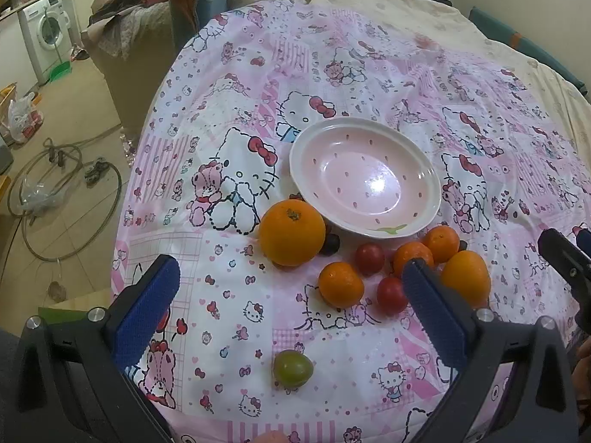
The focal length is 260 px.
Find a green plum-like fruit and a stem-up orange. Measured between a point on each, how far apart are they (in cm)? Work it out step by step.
Green plum-like fruit: pixel (292, 368), depth ≈ 15.8 cm
Stem-up orange: pixel (292, 232), depth ≈ 22.1 cm
Difference in the image plane ≈ 9.3 cm
Depth difference = 22.1 - 15.8 = 6.3 cm
Straight-line distance = √(difference in the image plane² + depth difference²) = √(9.3² + 6.3²) = 11.2 cm
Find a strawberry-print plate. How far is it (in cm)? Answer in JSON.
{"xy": [426, 181], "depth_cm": 32.2}
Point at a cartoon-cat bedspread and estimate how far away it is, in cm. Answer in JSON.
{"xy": [374, 62], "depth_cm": 55.3}
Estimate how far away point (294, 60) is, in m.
0.501
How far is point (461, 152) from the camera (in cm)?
36.9
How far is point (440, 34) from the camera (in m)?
0.892
